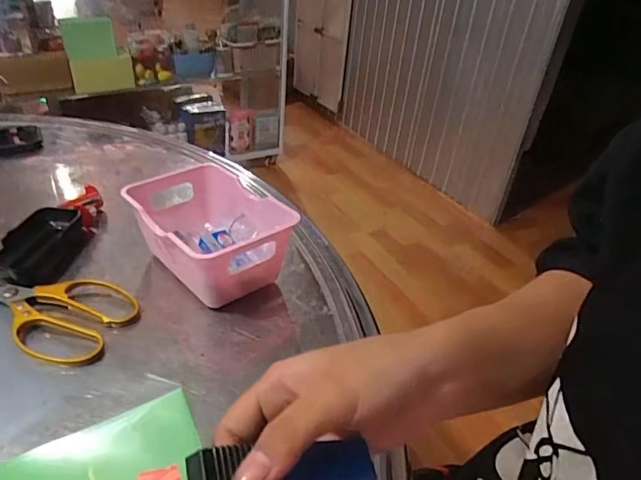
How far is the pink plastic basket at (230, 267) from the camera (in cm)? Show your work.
Edges: (165, 173), (274, 282)
Actual size ≈ 14.4 cm
Size in pixels = √((274 - 165)² + (282 - 173)²) = 154 px
Focal length ≈ 480 px
Depth = focal length × actual size / size in pixels = 480 × 14.4 / 154 = 44.9 cm
